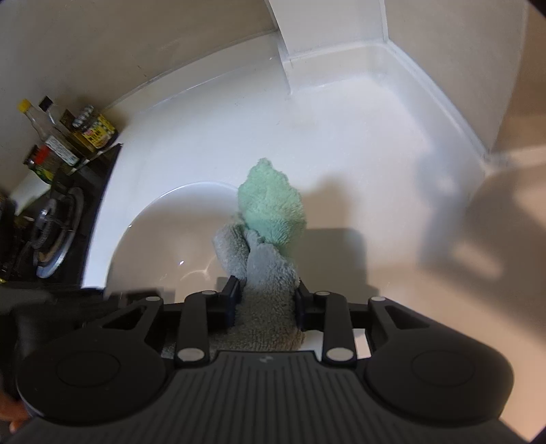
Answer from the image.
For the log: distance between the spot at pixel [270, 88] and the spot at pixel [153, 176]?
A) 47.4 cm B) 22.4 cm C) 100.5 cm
B)

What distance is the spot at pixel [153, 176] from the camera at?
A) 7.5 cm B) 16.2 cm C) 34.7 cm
C)

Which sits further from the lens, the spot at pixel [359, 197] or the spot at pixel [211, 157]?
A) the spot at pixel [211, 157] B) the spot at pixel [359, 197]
A)

